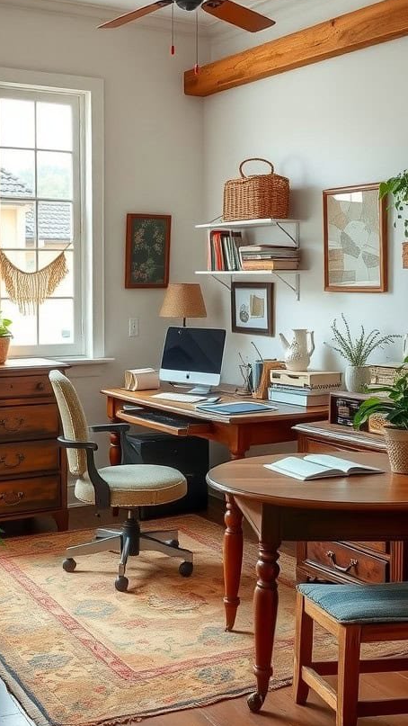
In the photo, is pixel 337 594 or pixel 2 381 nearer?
pixel 337 594

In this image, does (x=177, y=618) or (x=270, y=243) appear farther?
(x=270, y=243)

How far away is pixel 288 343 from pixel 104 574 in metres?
1.48

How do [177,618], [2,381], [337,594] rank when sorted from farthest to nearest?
[2,381] > [177,618] > [337,594]

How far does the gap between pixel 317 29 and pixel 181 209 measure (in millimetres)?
1568

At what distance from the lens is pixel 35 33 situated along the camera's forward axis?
5.14 m

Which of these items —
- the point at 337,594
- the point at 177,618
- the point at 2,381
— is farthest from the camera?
the point at 2,381

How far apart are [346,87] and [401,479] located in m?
2.43

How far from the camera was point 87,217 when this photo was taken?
5474 mm

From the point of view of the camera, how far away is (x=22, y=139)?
527 cm

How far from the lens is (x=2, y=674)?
3.16 metres

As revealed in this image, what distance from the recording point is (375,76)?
4.41 m

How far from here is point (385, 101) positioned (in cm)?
435

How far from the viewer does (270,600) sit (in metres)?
2.83

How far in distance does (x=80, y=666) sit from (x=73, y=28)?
3.65m

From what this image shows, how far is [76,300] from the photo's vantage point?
553 cm

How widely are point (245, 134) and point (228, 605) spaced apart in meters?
2.99

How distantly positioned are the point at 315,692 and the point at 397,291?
2.08 metres

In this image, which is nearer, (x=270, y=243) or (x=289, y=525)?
(x=289, y=525)

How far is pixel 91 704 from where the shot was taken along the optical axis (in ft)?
9.52

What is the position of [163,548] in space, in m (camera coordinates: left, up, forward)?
(0.19, -0.86, 4.26)

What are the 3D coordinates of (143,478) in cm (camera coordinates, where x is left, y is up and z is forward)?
(28, -53, 417)

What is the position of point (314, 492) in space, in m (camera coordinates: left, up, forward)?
(-0.33, -0.39, 2.75)
